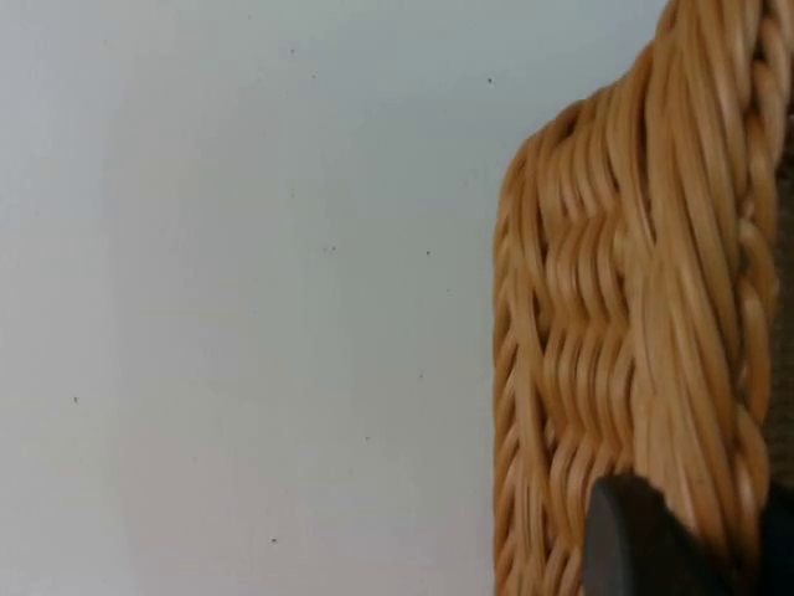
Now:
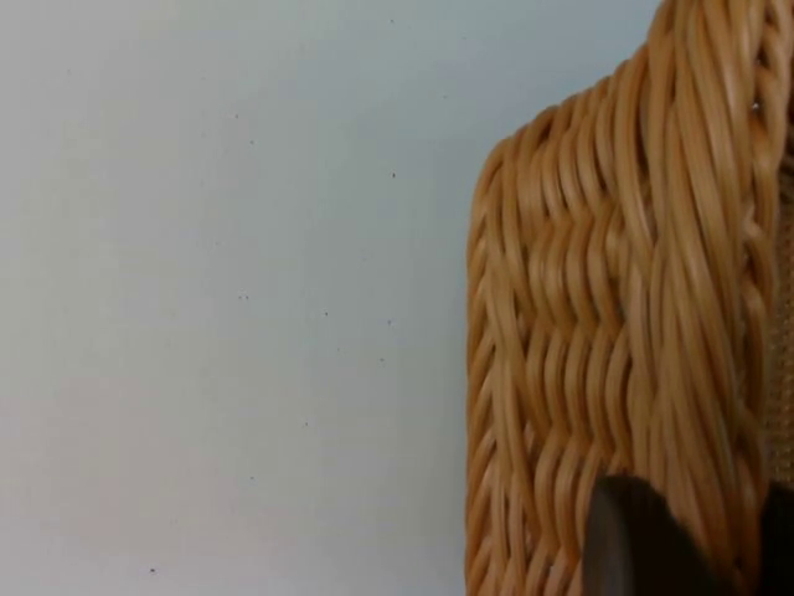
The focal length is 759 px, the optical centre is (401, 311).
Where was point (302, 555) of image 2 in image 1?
[431, 525]
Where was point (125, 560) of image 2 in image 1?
[240, 544]
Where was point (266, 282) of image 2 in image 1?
[350, 237]
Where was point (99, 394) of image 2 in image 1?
[189, 379]
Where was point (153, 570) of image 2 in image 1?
[271, 552]
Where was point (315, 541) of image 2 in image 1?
[445, 510]
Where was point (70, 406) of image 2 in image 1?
[160, 395]
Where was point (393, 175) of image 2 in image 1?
[486, 90]
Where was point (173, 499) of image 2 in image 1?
[281, 478]
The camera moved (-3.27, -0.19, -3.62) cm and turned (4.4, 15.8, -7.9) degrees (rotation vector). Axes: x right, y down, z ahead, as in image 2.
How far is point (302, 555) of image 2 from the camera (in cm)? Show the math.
Match in image 1: (431, 525)
Lens distortion: small
Corrected for the turn = (431, 525) rotated by (-4.4, -15.8, 7.9) degrees = (181, 585)
Disparity in x = 181 − 302 = -121 px
Pixels from centre = 181 − 401 = -220 px
Depth = (focal length × move right − pixels from centre × move ahead) ÷ disparity = (759 × (-3.27) − (-220) × (-3.62)) ÷ (-121) = (-2481.93 − 796.4) ÷ (-121) = -3278.33 ÷ (-121) = 27.1 cm
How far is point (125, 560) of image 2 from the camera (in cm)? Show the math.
Match in image 1: (240, 544)
Lens distortion: small
Corrected for the turn = (240, 544) rotated by (-4.4, -15.8, 7.9) degrees = (-48, 597)
Disparity in x = -48 − 125 = -173 px
Pixels from centre = -48 − 401 = -449 px
Depth = (focal length × move right − pixels from centre × move ahead) ÷ disparity = (759 × (-3.27) − (-449) × (-3.62)) ÷ (-173) = (-2481.93 − 1625.38) ÷ (-173) = -4107.31 ÷ (-173) = 23.7 cm
